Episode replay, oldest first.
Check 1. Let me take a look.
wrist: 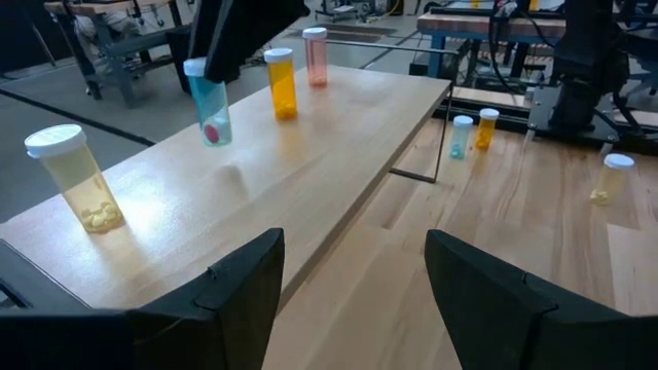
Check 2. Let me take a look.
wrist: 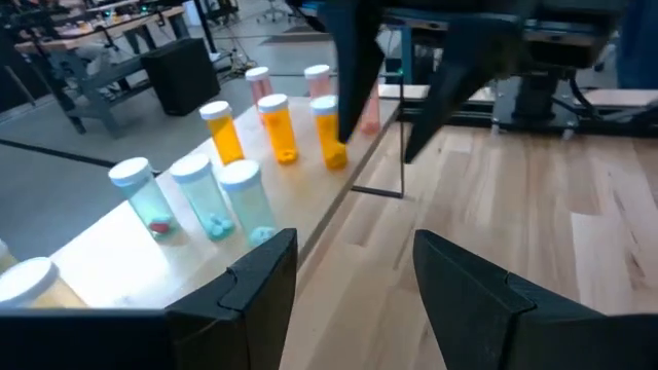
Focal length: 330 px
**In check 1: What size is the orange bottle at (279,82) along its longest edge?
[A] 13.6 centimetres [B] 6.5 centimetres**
B

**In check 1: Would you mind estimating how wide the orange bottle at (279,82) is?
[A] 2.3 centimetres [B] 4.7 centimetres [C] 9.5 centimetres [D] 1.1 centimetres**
A

